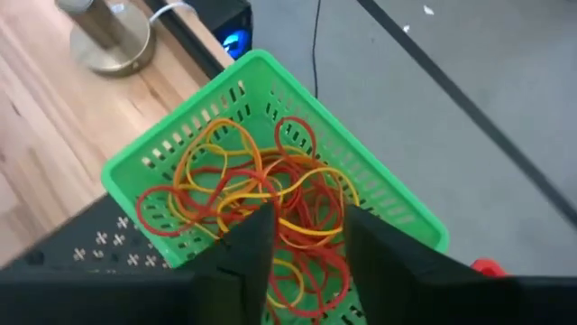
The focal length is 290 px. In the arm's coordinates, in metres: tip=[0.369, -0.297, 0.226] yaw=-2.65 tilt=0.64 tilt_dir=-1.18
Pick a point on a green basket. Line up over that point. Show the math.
Green basket: at (154, 148)
Spot straight below the gripper: (295, 227)
Gap right in the picture ≈ -0.080 m
Gap up in the picture ≈ 0.041 m
Picture right, in the arm's axes = (cos(yaw), sin(yaw)) = (cos(-2.65), sin(-2.65)) = (-0.882, -0.472)
Picture up, in the arm's axes = (-sin(yaw), cos(yaw)) = (0.472, -0.882)
Move = gap right · picture right + gap up · picture up = -0.080 · (-0.882, -0.472) + 0.041 · (0.472, -0.882) = (0.090, 0.002) m
Target = tip + move = (0.369, -0.297) + (0.090, 0.002) = (0.459, -0.295) m
Distance to move = √(0.090² + 0.002²) = 0.090 m
Lined up already (within 0.02 m)? 0.090 ≥ 0.02, so no
